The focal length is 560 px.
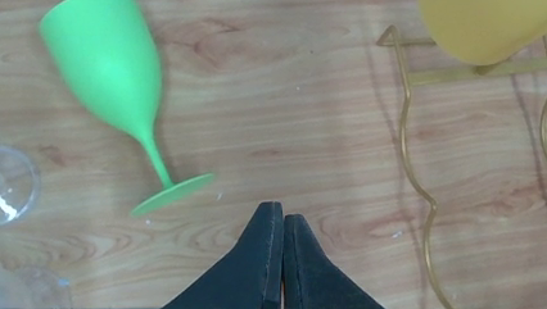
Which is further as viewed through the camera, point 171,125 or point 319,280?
point 171,125

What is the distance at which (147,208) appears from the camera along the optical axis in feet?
1.434

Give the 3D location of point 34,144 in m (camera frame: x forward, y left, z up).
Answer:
(0.472, 0.203, 0.009)

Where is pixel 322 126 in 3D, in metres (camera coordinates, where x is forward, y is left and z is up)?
(0.516, -0.046, 0.026)

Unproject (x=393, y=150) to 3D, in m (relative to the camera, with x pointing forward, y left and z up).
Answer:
(0.522, -0.113, 0.004)

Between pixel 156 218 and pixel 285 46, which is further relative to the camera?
pixel 285 46

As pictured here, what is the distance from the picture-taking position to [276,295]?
9.1 centimetres

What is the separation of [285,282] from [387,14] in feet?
1.627

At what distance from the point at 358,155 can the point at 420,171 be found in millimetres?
62

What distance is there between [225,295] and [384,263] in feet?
1.406

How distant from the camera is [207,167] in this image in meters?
0.491

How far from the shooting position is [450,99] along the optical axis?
543 mm

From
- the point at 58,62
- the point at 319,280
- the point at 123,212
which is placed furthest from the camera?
the point at 123,212

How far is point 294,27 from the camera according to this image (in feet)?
1.749

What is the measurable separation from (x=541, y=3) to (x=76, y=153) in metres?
0.370

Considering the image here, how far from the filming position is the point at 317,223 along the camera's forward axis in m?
0.495

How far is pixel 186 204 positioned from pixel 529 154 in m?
0.338

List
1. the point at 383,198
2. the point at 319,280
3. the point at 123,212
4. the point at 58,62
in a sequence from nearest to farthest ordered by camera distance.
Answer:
the point at 319,280 → the point at 58,62 → the point at 123,212 → the point at 383,198

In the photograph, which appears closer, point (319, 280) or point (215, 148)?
point (319, 280)

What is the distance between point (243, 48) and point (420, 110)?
181 millimetres

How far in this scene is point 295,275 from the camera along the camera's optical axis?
9.8 centimetres

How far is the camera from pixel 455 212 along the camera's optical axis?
0.518 meters

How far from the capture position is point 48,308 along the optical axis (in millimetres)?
447
